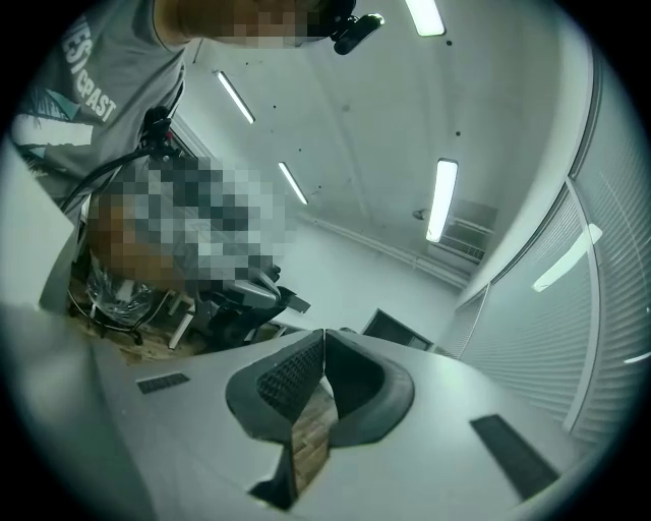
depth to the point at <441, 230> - 1.63 meters
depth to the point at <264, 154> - 3.67 meters
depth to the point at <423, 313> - 2.29 meters
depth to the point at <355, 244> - 3.66 meters
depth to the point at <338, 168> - 2.91 meters
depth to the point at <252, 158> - 3.74 meters
